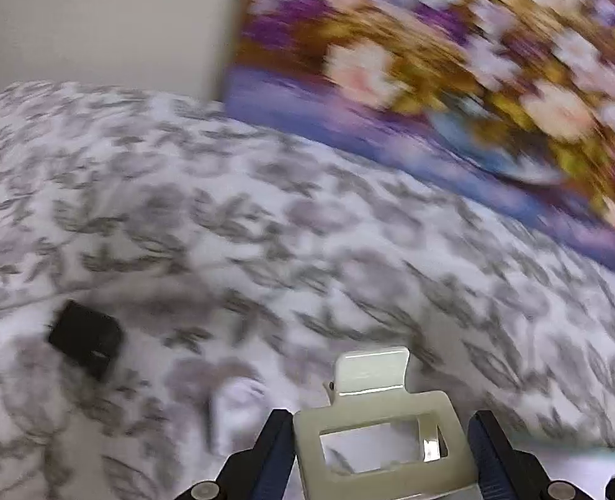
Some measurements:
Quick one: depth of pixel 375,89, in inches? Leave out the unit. 14.8
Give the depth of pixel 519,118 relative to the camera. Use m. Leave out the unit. 0.338
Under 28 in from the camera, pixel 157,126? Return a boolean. true
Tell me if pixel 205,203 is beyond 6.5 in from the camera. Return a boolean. true
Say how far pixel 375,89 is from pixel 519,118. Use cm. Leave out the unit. 15.2
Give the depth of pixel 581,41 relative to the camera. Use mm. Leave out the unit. 260
